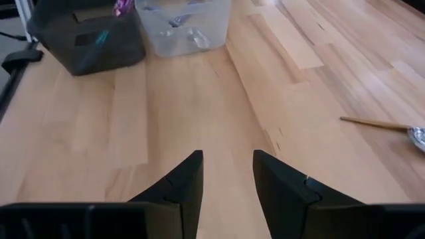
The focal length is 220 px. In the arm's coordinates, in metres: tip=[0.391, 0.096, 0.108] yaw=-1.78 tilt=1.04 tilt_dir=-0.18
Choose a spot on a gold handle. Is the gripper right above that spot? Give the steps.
Gold handle: at (375, 122)
Where the gripper would land: (229, 220)
Gap right in the picture ≈ 0.189 m
Gap up in the picture ≈ 0.112 m
Picture right, in the arm's axes = (cos(yaw), sin(yaw)) = (cos(-1.78), sin(-1.78)) = (-0.208, -0.978)
Picture up, in the arm's axes = (-sin(yaw), cos(yaw)) = (0.978, -0.208)
Move = gap right * picture right + gap up * picture up = 0.189 * (-0.208, -0.978) + 0.112 * (0.978, -0.208) = (0.070, -0.208) m
Target = tip + move = (0.391, 0.096) + (0.070, -0.208) = (0.461, -0.112) m
Distance to move = sqrt(0.070^2 + (-0.208)^2) = 0.219 m
Lined up (within 0.02 m)? 0.219 >= 0.02, so no
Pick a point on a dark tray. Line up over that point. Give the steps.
Dark tray: at (87, 39)
Where the gripper would land: (229, 220)
Gap right in the picture ≈ -0.186 m
Gap up in the picture ≈ 0.218 m
Picture right, in the arm's axes = (cos(yaw), sin(yaw)) = (cos(-1.78), sin(-1.78)) = (-0.208, -0.978)
Picture up, in the arm's axes = (-sin(yaw), cos(yaw)) = (0.978, -0.208)
Move = gap right * picture right + gap up * picture up = -0.186 * (-0.208, -0.978) + 0.218 * (0.978, -0.208) = (0.252, 0.137) m
Target = tip + move = (0.391, 0.096) + (0.252, 0.137) = (0.643, 0.233) m
Distance to move = sqrt(0.252^2 + 0.137^2) = 0.287 m
Lined up before the move (within 0.02 m)? 0.287 >= 0.02, so no
